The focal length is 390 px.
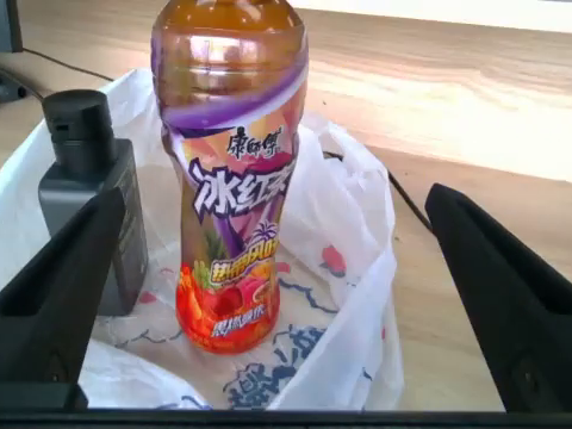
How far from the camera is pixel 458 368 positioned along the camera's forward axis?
0.844 ft

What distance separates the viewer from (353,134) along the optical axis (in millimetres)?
511

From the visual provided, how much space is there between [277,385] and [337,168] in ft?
0.56

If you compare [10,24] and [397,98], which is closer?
[10,24]

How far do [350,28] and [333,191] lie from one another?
233 millimetres

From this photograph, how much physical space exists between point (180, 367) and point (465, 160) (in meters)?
0.41

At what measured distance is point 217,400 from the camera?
22.2 cm

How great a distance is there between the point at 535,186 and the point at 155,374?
0.44m

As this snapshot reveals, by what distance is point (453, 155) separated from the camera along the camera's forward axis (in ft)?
1.61

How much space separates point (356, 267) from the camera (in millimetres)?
292

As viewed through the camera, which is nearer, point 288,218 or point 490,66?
point 288,218

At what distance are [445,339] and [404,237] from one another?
108mm

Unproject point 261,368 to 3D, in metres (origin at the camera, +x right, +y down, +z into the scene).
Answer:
(-0.015, 0.095, 0.241)

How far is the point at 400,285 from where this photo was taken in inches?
12.39

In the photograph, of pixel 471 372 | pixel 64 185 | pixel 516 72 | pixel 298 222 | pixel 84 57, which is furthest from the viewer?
pixel 84 57

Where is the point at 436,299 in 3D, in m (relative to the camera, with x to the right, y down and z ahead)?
(0.112, 0.064, 0.303)

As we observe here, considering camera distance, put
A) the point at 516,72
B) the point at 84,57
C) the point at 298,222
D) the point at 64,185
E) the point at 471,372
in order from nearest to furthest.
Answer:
the point at 64,185 → the point at 471,372 → the point at 298,222 → the point at 516,72 → the point at 84,57

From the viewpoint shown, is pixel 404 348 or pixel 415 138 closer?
pixel 404 348

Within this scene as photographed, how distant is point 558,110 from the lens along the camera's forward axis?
1.442ft

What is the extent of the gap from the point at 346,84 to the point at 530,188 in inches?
9.33

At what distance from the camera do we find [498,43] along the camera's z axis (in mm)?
420

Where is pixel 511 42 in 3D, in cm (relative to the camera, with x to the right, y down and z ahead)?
(22.8, -17.5, 41.7)

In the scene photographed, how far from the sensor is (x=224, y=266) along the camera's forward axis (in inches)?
7.22
